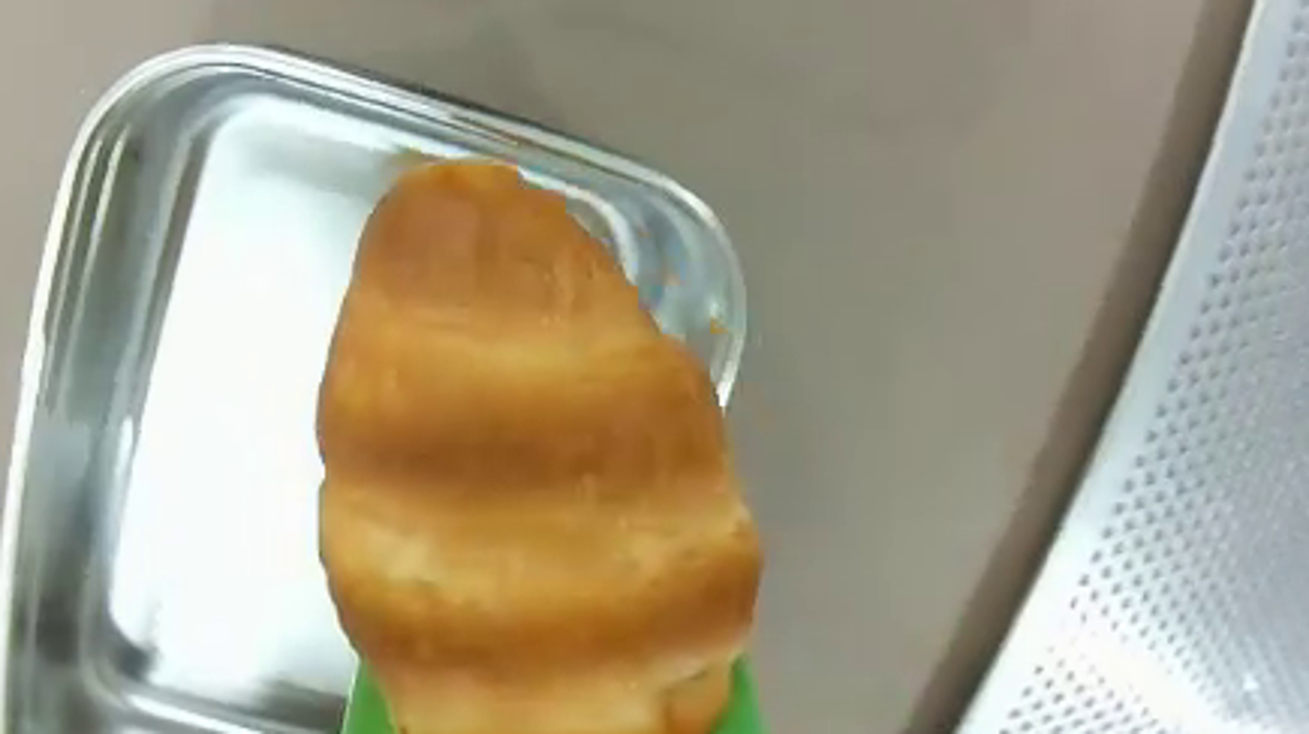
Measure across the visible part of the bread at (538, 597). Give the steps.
Real size ≈ 4.4 cm
Opposite edges: (354, 640), (756, 548)
Apparent size = √((756 - 354)² + (640 - 548)²) = 412 px
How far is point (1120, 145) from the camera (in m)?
0.258
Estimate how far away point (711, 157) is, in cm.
24.7
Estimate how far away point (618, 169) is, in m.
0.192
